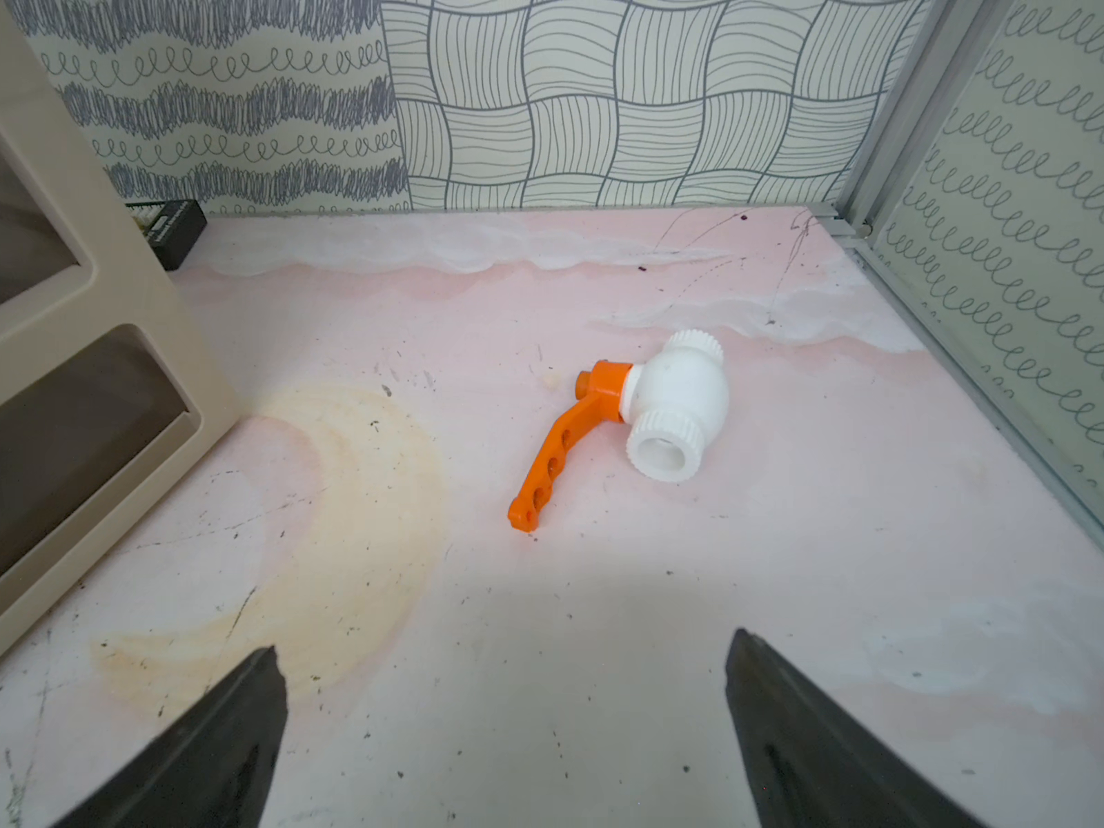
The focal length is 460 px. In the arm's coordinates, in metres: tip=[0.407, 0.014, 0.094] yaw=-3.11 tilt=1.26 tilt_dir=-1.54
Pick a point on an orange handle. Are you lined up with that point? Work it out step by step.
Orange handle: pixel (604, 391)
Going straight down, the gripper lands at: (506, 756)
Error right in the image ~ 0.047 m
Error up in the image ~ 0.129 m
Image right, in the arm's axes = (cos(yaw), sin(yaw)) = (cos(-3.11), sin(-3.11)) = (-1.000, -0.032)
Image up, in the arm's axes = (-sin(yaw), cos(yaw)) = (0.032, -1.000)
Move = error right * image right + error up * image up = 0.047 * (-1.000, -0.032) + 0.129 * (0.032, -1.000) = (-0.043, -0.131) m
Target = tip + move = (0.407, 0.014) + (-0.043, -0.131) = (0.364, -0.117) m
Distance to move = sqrt((-0.043)**2 + (-0.131)**2) = 0.138 m
Lined up (within 0.02 m)? 0.138 >= 0.02, so no
